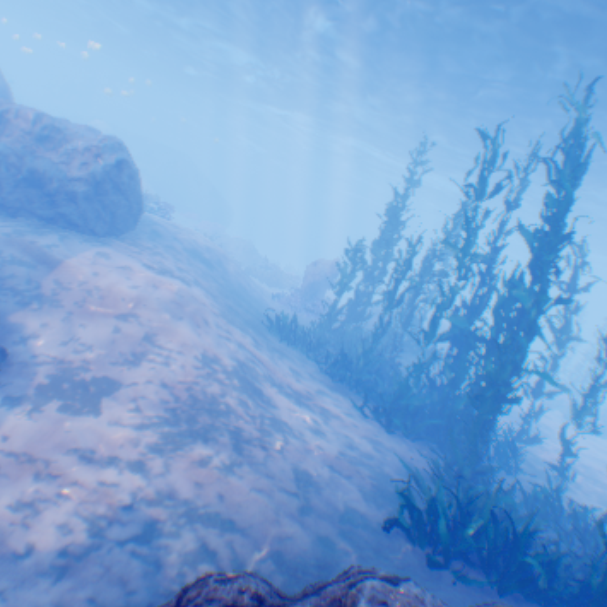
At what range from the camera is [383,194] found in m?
67.0

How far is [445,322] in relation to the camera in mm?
34247

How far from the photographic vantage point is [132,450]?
761cm

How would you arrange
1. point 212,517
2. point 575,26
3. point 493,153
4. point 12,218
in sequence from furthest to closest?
point 575,26 → point 12,218 → point 493,153 → point 212,517

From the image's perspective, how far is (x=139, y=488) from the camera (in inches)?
278

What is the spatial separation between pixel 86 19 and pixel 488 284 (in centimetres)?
4159

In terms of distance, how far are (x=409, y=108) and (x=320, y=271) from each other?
12465 mm

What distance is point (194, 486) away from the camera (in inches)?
287

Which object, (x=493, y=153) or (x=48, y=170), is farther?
(x=48, y=170)

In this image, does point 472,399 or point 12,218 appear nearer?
point 472,399

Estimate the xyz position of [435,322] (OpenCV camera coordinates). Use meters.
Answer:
(3.01, 0.32, 12.96)

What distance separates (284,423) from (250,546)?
3005 millimetres

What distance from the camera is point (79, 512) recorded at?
6526 mm

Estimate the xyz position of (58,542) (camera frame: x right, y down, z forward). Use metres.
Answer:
(-2.60, 2.47, 6.16)

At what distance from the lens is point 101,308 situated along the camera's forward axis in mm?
10646

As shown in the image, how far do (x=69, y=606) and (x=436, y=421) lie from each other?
8417mm

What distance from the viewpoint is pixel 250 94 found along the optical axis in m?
43.4

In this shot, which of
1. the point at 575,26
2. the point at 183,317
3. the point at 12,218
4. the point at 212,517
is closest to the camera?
the point at 212,517

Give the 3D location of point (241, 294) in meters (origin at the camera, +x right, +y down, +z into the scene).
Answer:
(-2.20, -0.43, 19.34)

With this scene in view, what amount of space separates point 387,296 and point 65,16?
4253 centimetres

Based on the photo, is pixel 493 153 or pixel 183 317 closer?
pixel 183 317

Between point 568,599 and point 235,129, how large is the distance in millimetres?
63160

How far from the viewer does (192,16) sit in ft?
97.5
